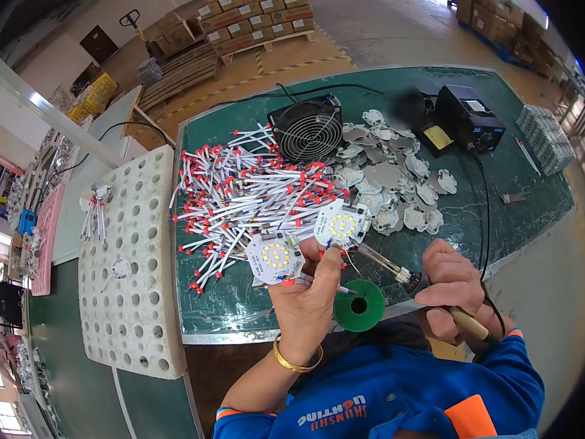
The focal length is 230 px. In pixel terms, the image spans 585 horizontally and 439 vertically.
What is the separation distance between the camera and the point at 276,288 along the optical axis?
200mm

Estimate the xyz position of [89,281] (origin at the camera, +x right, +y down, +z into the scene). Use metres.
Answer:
(-0.538, 0.165, 0.395)

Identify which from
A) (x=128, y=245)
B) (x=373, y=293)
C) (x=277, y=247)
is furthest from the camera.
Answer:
(x=128, y=245)

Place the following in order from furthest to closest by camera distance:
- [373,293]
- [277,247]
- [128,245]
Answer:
[128,245] → [373,293] → [277,247]

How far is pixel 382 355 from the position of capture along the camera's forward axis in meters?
0.333

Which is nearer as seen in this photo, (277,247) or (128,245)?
(277,247)

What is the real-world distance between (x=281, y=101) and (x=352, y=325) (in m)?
0.520

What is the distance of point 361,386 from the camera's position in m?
0.226

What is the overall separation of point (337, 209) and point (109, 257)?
1.766 feet

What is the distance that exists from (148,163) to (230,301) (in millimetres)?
411

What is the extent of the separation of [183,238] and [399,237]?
413 mm

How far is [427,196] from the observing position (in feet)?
1.159

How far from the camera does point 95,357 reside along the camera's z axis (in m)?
0.326

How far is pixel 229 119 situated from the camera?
0.526 m

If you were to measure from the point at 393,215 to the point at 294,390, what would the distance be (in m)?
0.371

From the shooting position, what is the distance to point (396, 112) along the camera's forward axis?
415mm

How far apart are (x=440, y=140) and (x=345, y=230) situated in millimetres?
363

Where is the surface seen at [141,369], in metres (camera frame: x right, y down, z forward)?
(-0.310, 0.318, 0.312)

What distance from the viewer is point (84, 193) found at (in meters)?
0.434

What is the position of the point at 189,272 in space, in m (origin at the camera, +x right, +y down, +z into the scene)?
(-0.203, 0.105, 0.402)

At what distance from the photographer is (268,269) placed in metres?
0.178

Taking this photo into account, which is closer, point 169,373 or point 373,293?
point 373,293
